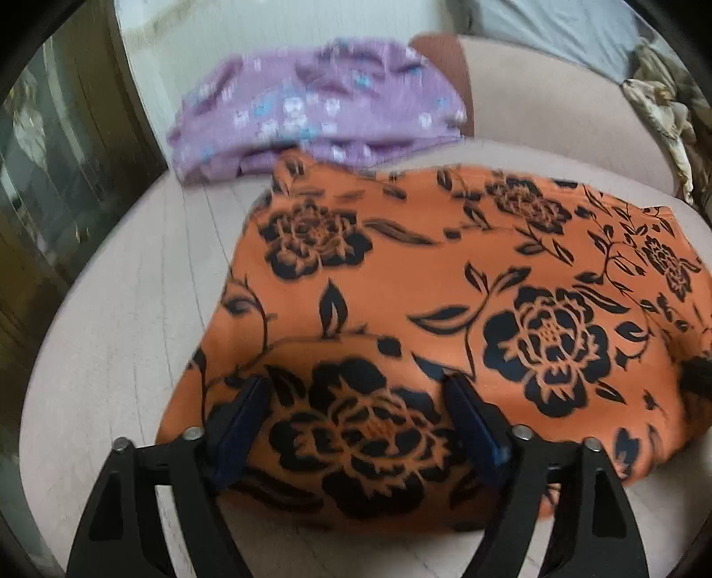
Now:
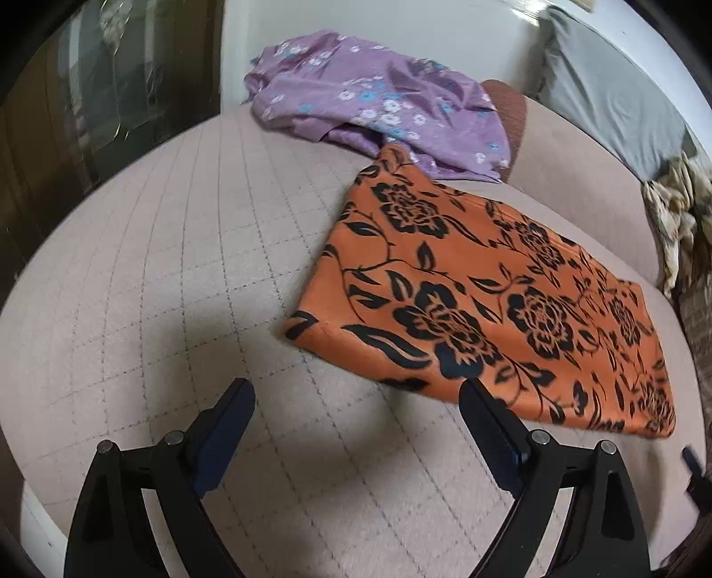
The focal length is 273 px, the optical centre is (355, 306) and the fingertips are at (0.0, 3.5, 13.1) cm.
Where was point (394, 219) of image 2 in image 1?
[285, 265]
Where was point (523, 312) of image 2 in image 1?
[516, 343]
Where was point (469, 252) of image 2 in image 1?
[409, 270]
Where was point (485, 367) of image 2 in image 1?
[426, 490]
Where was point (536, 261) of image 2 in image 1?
[529, 232]
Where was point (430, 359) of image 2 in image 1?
[319, 500]
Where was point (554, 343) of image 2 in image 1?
[576, 376]
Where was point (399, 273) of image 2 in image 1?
[279, 365]
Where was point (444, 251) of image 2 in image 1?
[363, 287]
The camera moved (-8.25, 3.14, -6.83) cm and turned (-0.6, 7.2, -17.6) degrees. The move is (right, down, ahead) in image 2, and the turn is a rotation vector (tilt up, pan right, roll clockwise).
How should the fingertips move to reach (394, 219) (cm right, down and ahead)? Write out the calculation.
Same point in image 1: (285, 265)
Lens distortion: small
With the camera's turn undone = (285, 265) rotated by (0.6, -7.2, 17.6) degrees = (264, 235)
Disparity in x = 264 - 394 = -130 px
Pixels from centre = 264 - 355 = -91 px
Depth = (focal length × move right - pixels from centre × move ahead) / disparity = (273 × (-8.25) - (-91) × (-6.83)) / (-130) = (-2252.25 - 621.53) / (-130) = -2873.78 / (-130) = 22.1 cm
Right of the camera ≈ 3.3 cm
Down from the camera ≈ -7.3 cm
Offset = (right, down, depth) - fingertips = (3.3, -7.3, 22.1) - (0.0, 3.5, 13.1) = (3.3, -10.8, 9.0) cm
Between the fingers? no
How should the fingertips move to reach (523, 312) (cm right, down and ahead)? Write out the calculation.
Same point in image 1: (516, 343)
Lens distortion: too large to triangulate
Depth by eye ≈ 19.1 cm
Right of the camera ≈ 13.7 cm
Down from the camera ≈ 0.5 cm
Offset = (right, down, depth) - fingertips = (13.7, 0.5, 19.1) - (0.0, 3.5, 13.1) = (13.7, -3.0, 6.0) cm
Between the fingers? no
